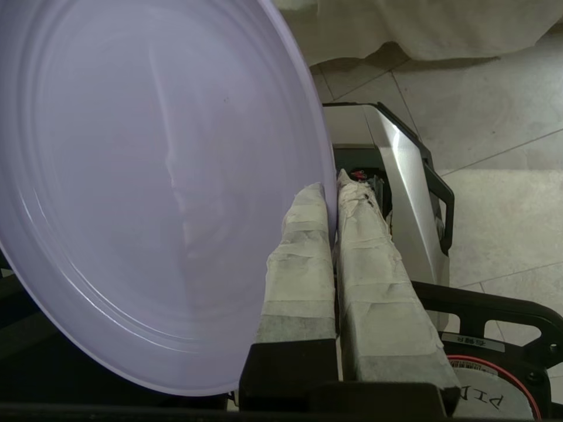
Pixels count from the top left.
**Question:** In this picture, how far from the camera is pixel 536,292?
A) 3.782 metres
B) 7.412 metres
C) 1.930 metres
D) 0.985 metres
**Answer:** D

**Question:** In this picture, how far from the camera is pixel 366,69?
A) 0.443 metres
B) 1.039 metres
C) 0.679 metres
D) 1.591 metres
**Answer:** B

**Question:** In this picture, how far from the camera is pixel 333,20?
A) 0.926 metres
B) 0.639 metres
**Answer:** B

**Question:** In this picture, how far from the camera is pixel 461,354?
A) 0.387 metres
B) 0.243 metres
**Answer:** B

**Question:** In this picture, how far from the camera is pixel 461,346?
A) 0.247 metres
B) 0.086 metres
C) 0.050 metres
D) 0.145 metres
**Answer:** A

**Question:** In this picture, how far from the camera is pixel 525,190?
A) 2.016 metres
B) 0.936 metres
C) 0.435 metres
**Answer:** B

